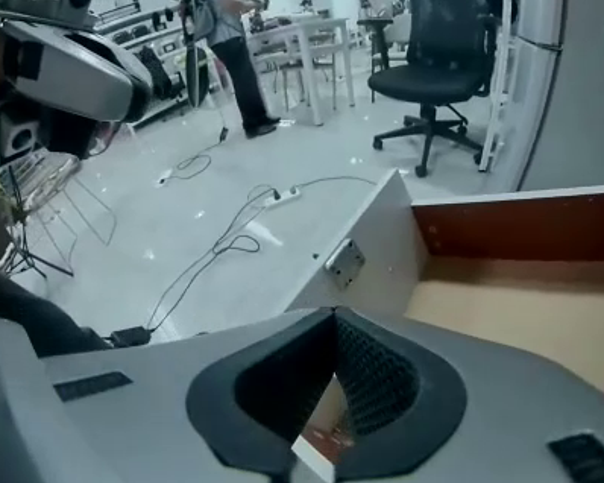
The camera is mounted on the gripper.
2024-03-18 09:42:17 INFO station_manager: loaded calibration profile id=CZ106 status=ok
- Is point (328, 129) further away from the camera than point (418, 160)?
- Yes
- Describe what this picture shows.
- A gripper with dark textured jaws is beside an open white-sided drawer, with cables on a shiny pale floor, an office chair and a standing person in the background.
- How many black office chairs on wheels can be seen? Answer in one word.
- One
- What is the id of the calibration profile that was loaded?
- The calibration profile id is CZ106.
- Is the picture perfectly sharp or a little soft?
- A little soft
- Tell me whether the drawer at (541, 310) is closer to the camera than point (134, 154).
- Yes
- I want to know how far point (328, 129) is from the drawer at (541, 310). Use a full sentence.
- The distance separating point (328, 129) and the drawer at (541, 310) is roughly 5.6 ft.
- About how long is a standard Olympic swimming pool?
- 50 metres
